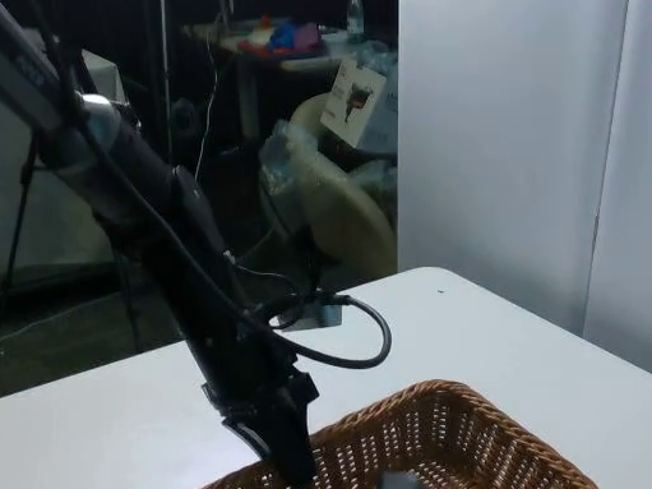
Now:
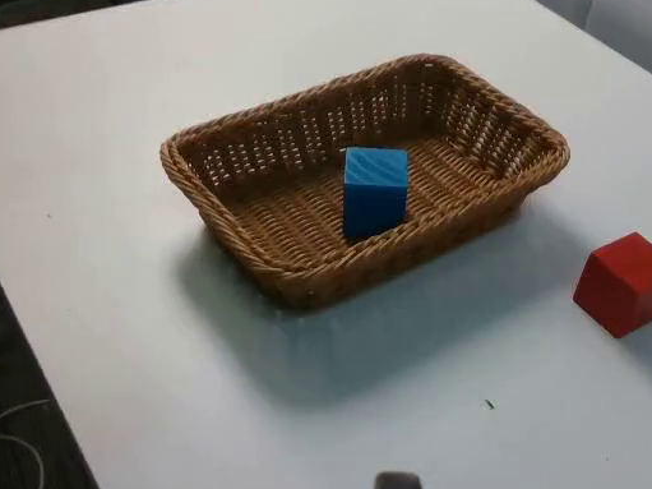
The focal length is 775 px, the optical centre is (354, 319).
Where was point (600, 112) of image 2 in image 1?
[620, 428]
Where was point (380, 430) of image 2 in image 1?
out of view
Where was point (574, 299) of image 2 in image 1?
out of view
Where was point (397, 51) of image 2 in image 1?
[403, 371]
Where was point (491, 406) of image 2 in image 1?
out of view
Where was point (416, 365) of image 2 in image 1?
out of view
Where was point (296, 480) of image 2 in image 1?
out of view
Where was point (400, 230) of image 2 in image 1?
out of view
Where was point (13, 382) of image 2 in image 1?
out of view
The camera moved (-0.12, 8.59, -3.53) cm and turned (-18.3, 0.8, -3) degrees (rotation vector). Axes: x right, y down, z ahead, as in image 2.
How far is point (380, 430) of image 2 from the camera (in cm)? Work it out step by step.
Match in image 1: out of view, so can't triangulate
Depth ~ 51.4 cm
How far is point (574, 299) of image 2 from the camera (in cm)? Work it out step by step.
Match in image 1: out of view, so can't triangulate
Depth ~ 61.3 cm
